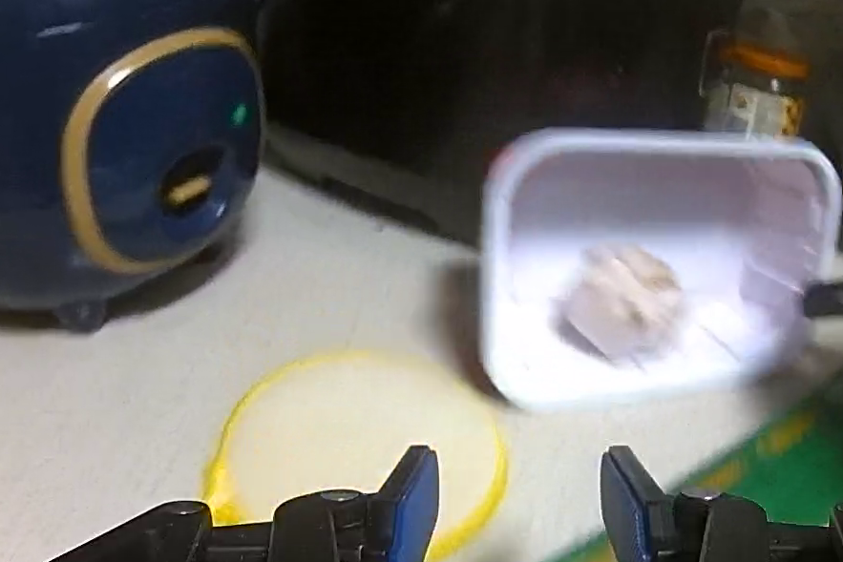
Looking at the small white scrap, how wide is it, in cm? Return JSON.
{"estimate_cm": 5.0}
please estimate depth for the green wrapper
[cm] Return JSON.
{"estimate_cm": 28.6}
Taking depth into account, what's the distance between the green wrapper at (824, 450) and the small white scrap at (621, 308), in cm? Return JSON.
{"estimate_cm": 11.0}
